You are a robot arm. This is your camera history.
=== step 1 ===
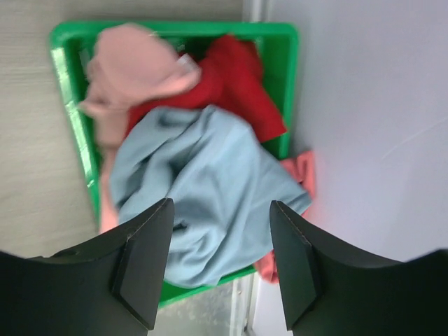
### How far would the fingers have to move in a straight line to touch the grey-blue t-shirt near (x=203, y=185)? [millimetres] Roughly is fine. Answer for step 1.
134

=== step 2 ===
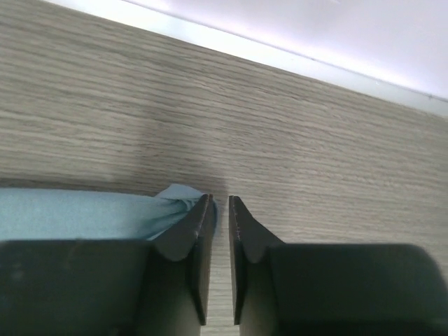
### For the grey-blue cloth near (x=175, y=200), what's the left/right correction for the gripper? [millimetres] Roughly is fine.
left 24

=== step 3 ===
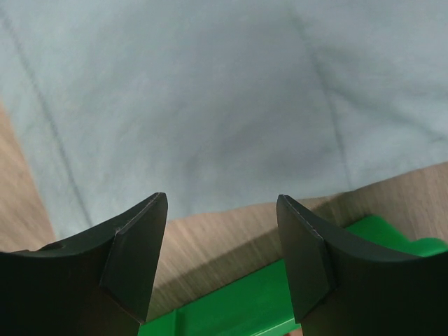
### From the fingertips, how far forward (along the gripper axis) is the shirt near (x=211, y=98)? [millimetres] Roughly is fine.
58

